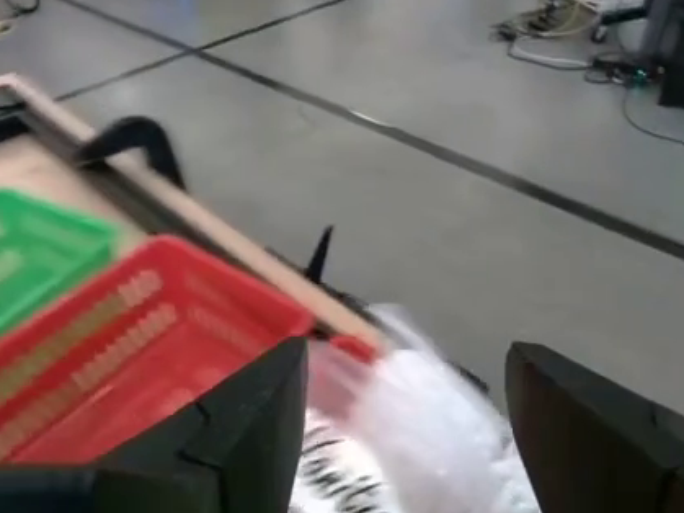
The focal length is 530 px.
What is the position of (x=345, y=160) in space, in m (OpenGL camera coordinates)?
(0.014, 0.366, -2.058)

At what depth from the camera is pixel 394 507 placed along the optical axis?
15.6 cm

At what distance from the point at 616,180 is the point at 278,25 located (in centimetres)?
232.6

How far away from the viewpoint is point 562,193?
182.0 cm

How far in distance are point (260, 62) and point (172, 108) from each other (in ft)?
2.032

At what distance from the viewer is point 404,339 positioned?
0.195 metres

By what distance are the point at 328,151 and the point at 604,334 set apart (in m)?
1.228

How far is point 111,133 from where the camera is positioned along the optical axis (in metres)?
0.435

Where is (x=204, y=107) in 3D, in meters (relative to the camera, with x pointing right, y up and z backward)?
(-0.634, 0.692, -2.497)

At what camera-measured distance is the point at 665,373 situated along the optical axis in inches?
48.77

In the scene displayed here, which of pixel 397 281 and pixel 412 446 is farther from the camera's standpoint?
pixel 397 281

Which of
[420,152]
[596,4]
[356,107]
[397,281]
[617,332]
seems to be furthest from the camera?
[596,4]

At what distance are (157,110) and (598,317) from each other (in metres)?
2.071

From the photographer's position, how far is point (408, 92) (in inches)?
98.13

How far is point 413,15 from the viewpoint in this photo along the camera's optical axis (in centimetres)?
331.1

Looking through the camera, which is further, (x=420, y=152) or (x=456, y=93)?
(x=456, y=93)

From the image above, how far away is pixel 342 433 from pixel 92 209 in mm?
326

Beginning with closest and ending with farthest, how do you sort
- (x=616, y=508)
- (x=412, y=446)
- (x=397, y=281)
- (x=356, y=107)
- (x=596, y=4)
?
(x=616, y=508) → (x=412, y=446) → (x=397, y=281) → (x=356, y=107) → (x=596, y=4)

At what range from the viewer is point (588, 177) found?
189.0cm

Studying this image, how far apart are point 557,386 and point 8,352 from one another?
24.8 cm

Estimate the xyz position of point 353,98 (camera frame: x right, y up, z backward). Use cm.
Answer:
(5.5, 72.8, -247.9)

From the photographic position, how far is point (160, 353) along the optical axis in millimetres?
299

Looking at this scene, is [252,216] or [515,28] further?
[515,28]
